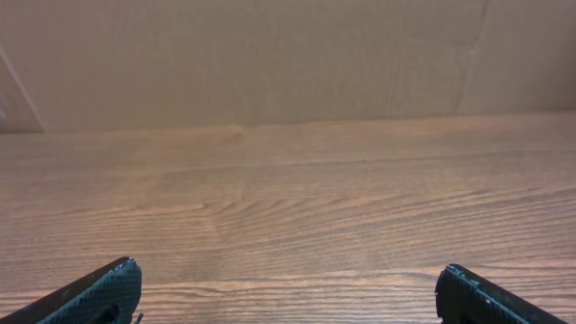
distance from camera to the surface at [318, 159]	484 mm
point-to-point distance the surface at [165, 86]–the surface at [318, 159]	310 mm
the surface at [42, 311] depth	61 mm
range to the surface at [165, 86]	566 mm
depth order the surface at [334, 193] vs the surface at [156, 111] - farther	the surface at [156, 111]
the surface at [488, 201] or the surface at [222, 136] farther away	the surface at [222, 136]
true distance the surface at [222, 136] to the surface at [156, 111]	139 mm
